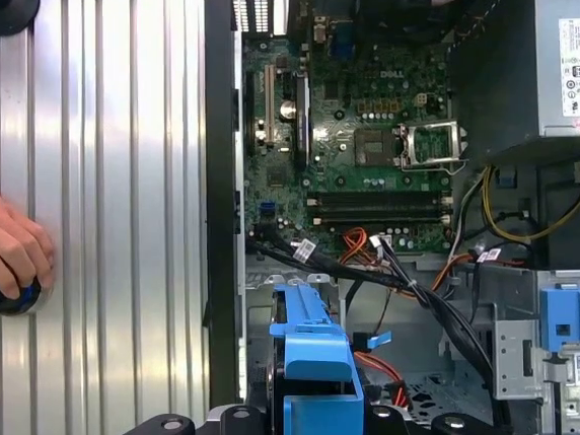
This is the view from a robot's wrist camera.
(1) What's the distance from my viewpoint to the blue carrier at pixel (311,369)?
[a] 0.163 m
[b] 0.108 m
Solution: [b] 0.108 m
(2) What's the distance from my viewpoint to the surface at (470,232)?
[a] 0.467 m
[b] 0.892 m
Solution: [a] 0.467 m
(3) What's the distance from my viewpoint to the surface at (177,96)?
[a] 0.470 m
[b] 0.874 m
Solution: [a] 0.470 m
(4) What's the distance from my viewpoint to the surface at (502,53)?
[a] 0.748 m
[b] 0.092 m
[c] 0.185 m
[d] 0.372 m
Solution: [d] 0.372 m
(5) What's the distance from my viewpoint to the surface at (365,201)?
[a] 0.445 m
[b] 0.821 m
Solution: [a] 0.445 m
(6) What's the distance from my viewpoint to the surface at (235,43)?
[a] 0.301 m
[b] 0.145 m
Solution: [a] 0.301 m
